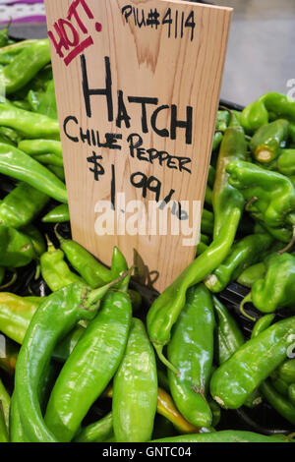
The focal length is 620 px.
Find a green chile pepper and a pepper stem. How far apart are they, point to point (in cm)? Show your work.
Green chile pepper: at (211, 255), depth ≈ 51.1 cm
Pepper stem: at (102, 290), depth ≈ 46.6 cm
Gap in the image plane ≈ 9.1 cm
Depth gap = 51.1 − 46.6 = 4.5 cm
Distance = √(gap in the image plane² + depth gap²) = √(9.1² + 4.5²) = 10.2 cm
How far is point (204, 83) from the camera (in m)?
0.43
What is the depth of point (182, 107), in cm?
44.2
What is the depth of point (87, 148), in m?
0.49
